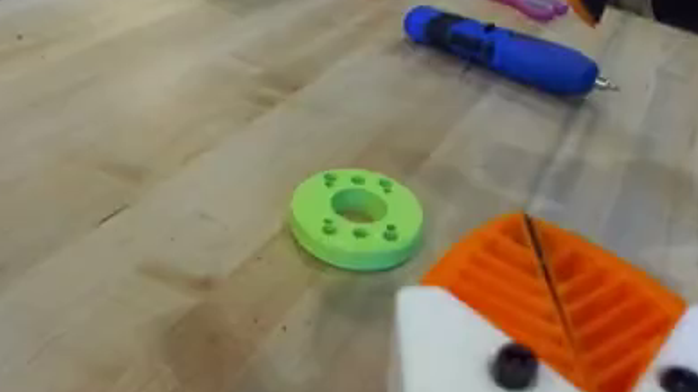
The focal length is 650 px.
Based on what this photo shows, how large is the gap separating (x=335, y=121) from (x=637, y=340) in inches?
17.75

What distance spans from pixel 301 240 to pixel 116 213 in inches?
4.75

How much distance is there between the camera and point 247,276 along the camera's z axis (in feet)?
1.29

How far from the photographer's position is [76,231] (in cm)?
40.6

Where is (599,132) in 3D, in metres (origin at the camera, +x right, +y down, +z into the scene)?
(0.236, -0.060, 0.612)

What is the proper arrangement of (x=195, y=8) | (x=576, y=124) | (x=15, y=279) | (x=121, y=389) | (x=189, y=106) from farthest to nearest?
(x=195, y=8)
(x=576, y=124)
(x=189, y=106)
(x=15, y=279)
(x=121, y=389)

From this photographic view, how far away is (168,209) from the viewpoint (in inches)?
17.06

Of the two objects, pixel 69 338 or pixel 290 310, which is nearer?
pixel 69 338

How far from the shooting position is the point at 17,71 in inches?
21.57

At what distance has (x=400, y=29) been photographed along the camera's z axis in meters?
0.74

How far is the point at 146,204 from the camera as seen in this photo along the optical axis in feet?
1.43

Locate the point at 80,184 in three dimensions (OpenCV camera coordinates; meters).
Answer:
(-0.179, -0.008, 0.443)

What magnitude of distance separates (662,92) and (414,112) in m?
0.31

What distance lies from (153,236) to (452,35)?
1.311 feet

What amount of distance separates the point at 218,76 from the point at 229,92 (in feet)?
0.10

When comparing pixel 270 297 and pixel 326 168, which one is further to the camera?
pixel 326 168

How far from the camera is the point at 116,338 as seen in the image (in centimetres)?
34.4

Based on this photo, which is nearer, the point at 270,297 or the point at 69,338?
the point at 69,338

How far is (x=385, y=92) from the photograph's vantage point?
613 mm

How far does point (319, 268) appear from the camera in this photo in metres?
0.41

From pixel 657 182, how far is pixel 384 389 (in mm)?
342

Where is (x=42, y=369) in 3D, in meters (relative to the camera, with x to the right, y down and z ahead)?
(-0.150, 0.085, 0.323)

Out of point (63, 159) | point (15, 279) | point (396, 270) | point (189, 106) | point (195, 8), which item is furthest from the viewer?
point (195, 8)
